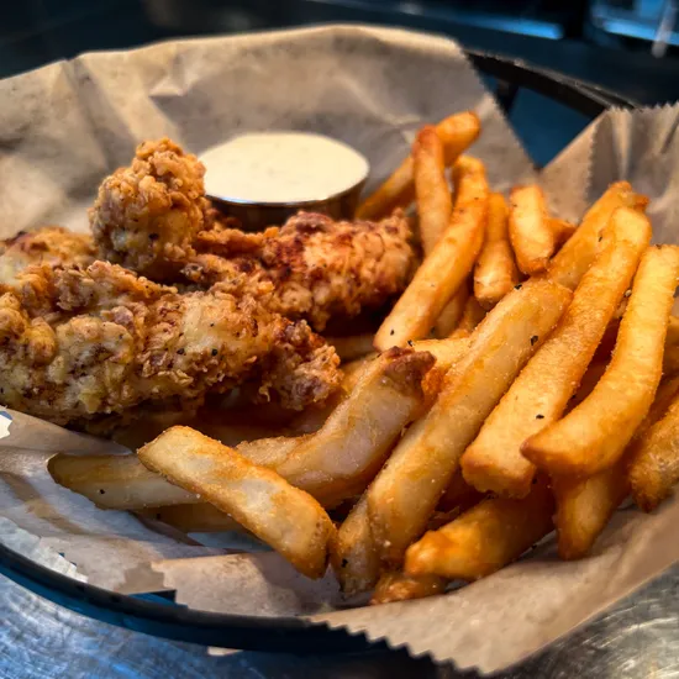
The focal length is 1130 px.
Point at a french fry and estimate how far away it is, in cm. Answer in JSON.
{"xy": [554, 366], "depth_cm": 28.8}
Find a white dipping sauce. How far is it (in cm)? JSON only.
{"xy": [282, 168], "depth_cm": 43.7}
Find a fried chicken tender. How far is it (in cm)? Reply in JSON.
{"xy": [238, 259], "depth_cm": 35.5}
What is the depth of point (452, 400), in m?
0.28
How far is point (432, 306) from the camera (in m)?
0.33
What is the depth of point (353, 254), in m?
0.36
